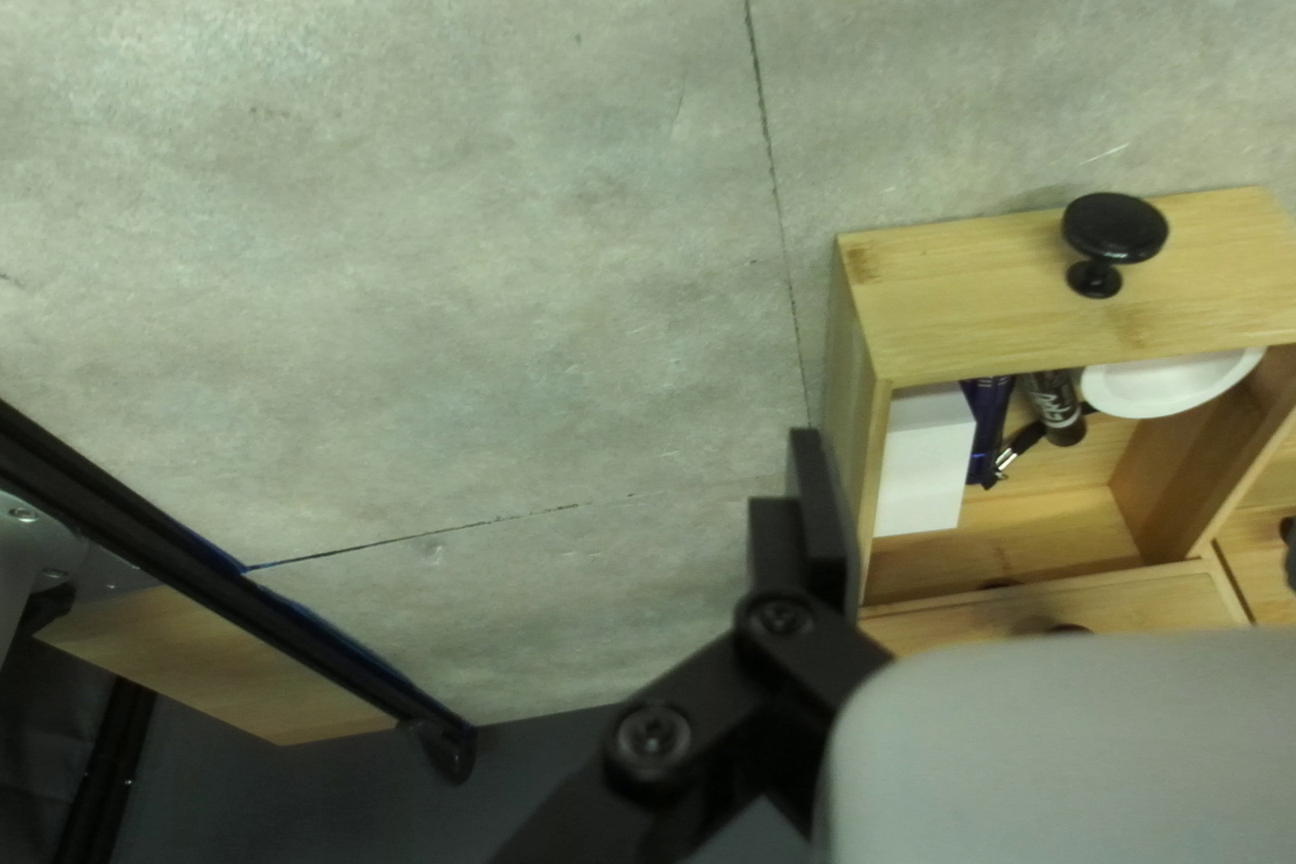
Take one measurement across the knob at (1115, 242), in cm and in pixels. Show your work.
True size ≈ 3.0 cm
Edges: (1111, 193), (1120, 287)
Size in pixels = √((1120 − 1111)² + (287 − 193)²) = 94 px
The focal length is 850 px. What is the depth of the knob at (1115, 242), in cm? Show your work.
Distance = focal length × true size / size in pixels = 850 × 3.0 / 94 = 27.1 cm
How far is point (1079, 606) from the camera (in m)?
0.36
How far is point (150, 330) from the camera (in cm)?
30.8
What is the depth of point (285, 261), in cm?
28.9
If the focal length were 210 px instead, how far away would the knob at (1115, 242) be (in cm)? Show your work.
Distance = focal length × true size / size in pixels = 210 × 3.0 / 94 = 6.7 cm
